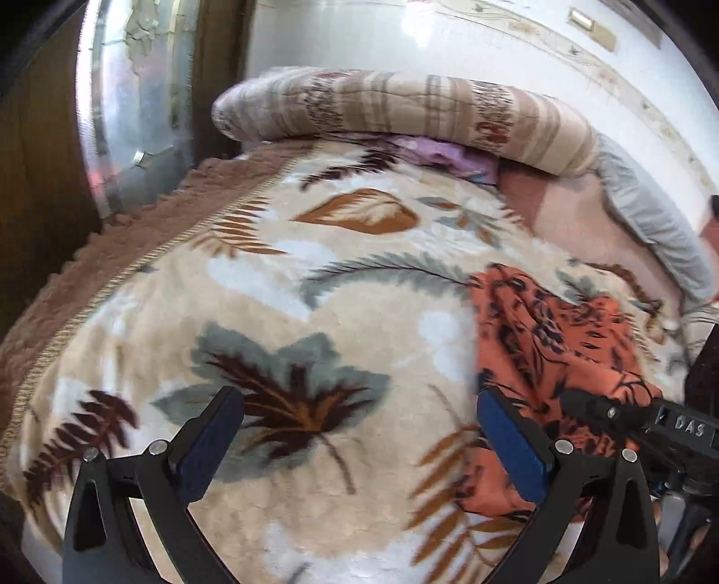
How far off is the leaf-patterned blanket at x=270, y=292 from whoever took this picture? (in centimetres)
Roughly 24.0 cm
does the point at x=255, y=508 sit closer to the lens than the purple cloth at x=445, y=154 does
Yes
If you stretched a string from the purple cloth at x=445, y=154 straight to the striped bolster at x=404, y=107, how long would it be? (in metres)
Roughly 0.111 m
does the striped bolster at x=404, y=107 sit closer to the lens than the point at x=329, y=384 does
No
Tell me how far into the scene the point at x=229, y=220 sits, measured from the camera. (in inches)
Roughly 12.0 in
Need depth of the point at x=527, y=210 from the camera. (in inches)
Roughly 19.3 in
